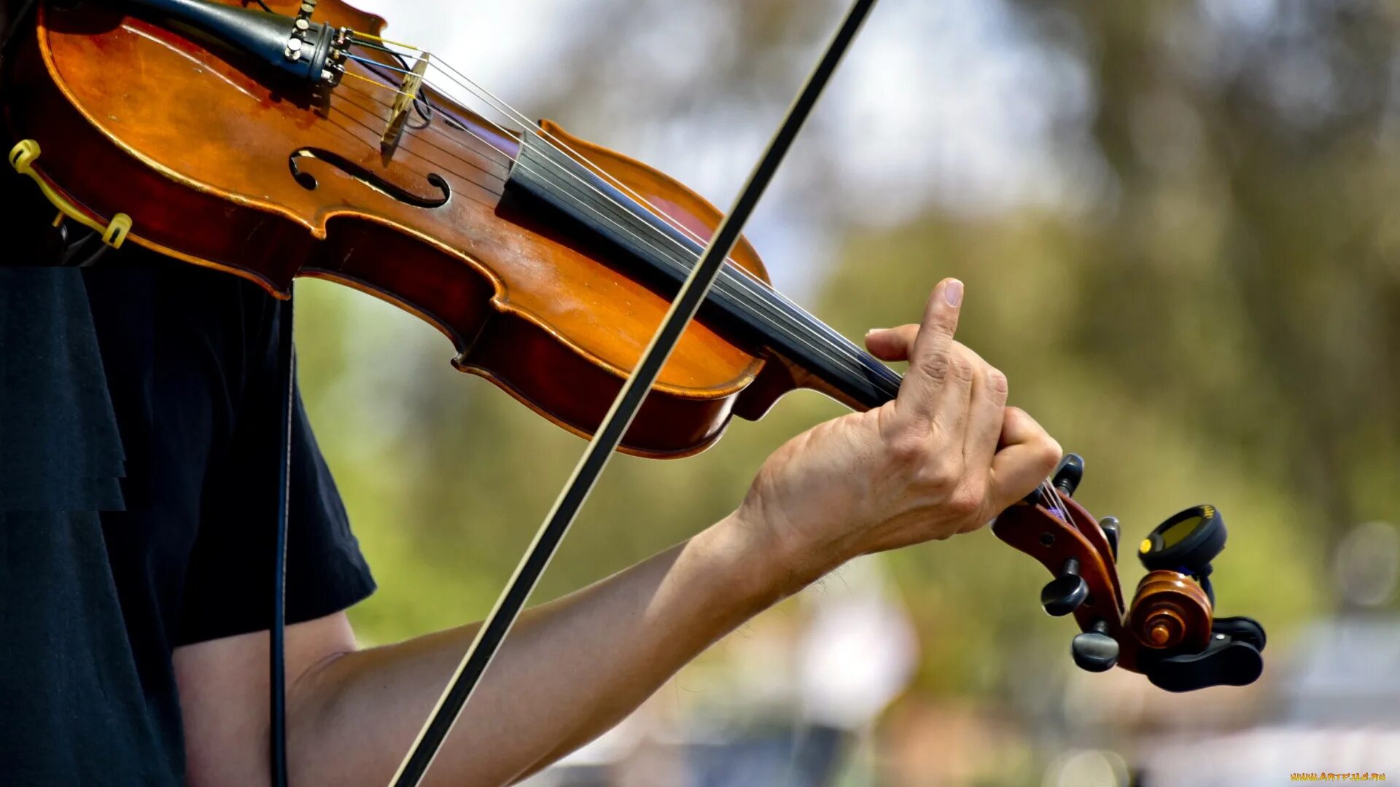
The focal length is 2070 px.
the black cable at column 280, row 560 breadth:
0.005 metres
the violin bridge camera depth:
0.811 metres
depth of the black cable at column 280, row 560:
0.773 metres
length estimate for the violin bridge:
0.046 metres
